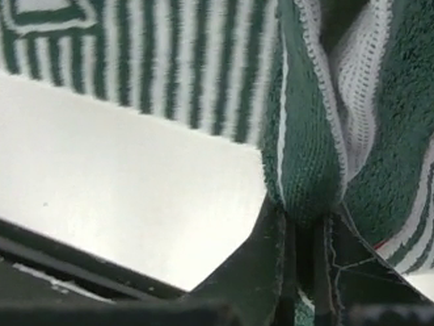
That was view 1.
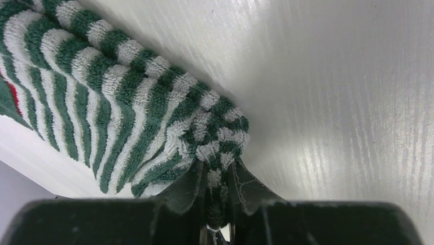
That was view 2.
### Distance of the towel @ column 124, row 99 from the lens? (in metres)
0.128 m

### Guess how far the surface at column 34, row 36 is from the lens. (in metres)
0.118 m

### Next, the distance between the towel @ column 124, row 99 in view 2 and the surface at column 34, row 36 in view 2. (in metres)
0.050 m

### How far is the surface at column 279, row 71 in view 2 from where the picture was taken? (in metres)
0.109 m

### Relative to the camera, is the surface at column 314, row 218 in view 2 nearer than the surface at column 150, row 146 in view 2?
Yes

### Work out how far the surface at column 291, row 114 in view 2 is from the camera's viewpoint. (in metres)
0.125 m

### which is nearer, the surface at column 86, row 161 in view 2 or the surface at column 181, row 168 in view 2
The surface at column 181, row 168 in view 2

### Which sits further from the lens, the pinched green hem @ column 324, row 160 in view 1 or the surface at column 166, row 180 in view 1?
The surface at column 166, row 180 in view 1

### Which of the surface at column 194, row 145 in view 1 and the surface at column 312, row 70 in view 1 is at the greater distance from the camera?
The surface at column 194, row 145 in view 1

